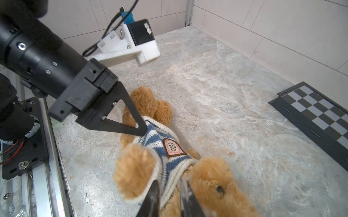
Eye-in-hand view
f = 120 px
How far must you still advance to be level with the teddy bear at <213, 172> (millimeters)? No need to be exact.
about 36 mm
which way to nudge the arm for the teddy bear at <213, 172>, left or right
right
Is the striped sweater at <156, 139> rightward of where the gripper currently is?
no
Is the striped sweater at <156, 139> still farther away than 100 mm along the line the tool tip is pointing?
no
